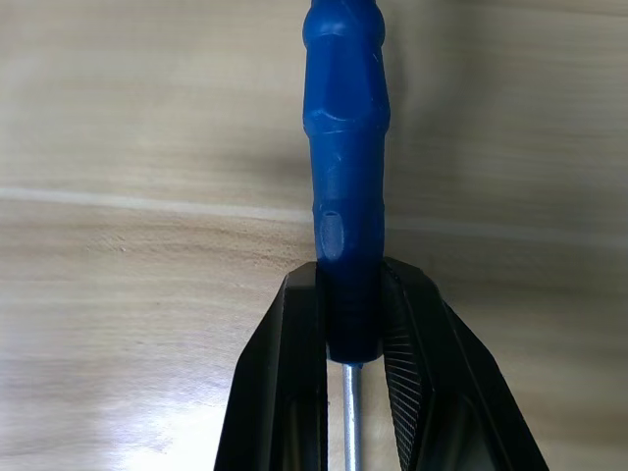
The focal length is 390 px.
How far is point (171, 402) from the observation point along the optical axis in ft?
0.401

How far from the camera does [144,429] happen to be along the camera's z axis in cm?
12.2

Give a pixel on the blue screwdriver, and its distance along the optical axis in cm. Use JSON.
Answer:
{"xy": [346, 178], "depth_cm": 8.8}

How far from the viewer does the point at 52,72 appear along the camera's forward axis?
0.128m

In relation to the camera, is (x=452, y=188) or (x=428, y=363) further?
(x=452, y=188)

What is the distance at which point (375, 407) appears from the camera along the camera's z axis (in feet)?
0.368

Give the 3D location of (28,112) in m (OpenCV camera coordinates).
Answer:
(-0.096, -0.042, 0.128)

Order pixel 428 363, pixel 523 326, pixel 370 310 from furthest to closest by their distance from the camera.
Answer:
pixel 523 326
pixel 370 310
pixel 428 363

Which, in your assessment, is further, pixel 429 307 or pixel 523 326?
pixel 523 326

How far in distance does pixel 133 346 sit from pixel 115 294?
1.8cm

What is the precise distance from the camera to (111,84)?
5.04 inches

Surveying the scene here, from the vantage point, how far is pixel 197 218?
0.127 metres

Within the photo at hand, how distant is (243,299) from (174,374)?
0.107 feet

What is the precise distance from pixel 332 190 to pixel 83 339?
9.7 cm

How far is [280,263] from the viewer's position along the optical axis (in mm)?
125

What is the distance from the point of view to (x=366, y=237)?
0.286 feet

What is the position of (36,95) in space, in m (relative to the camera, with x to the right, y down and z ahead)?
(-0.093, -0.048, 0.128)

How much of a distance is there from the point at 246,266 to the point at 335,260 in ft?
0.152
